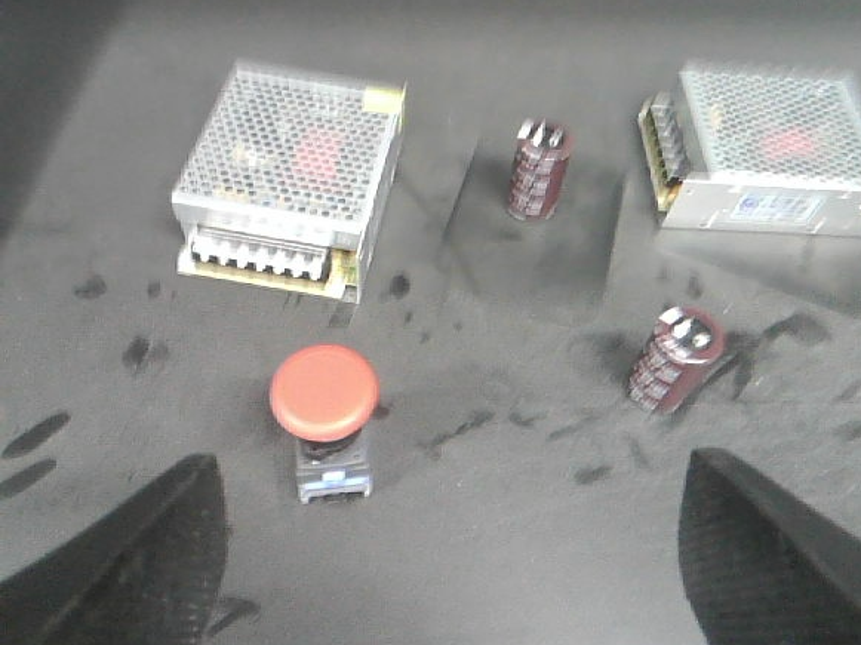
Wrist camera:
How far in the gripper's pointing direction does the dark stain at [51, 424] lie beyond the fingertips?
~195 millimetres

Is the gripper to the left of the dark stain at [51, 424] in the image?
Nope

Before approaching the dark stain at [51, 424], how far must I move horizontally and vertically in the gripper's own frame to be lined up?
Left by 180 millimetres, down by 95 millimetres

